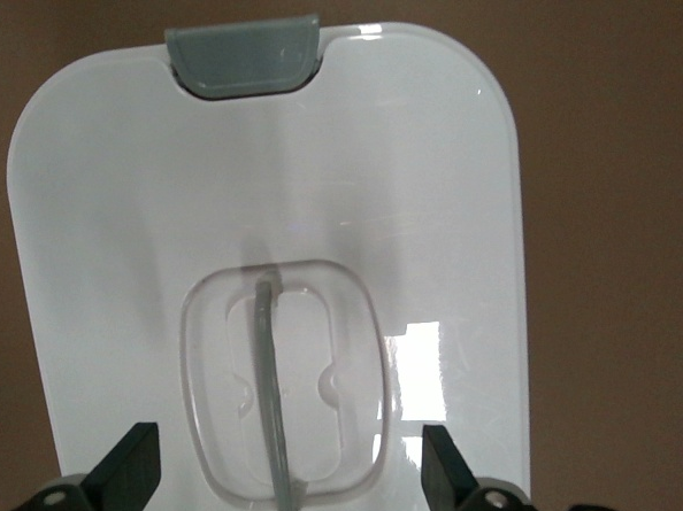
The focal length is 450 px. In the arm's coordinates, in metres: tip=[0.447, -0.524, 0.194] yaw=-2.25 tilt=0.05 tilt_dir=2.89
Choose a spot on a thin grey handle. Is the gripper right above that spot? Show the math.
Thin grey handle: pixel (270, 392)
Where the gripper would land: (295, 386)
Offset right in the picture ≈ -0.013 m
Offset up in the picture ≈ -0.003 m
Picture right, in the arm's axes = (cos(yaw), sin(yaw)) = (cos(-2.25), sin(-2.25)) = (-0.628, -0.778)
Picture up, in the arm's axes = (-sin(yaw), cos(yaw)) = (0.778, -0.628)
Move = offset right · picture right + offset up · picture up = -0.013 · (-0.628, -0.778) + (-0.003) · (0.778, -0.628) = (0.006, 0.012) m
Goal = tip + move = (0.447, -0.524) + (0.006, 0.012) = (0.453, -0.512) m
Distance to move = √(0.006² + 0.012²) = 0.013 m
Lined up (within 0.02 m)? 0.013 < 0.02, so yes
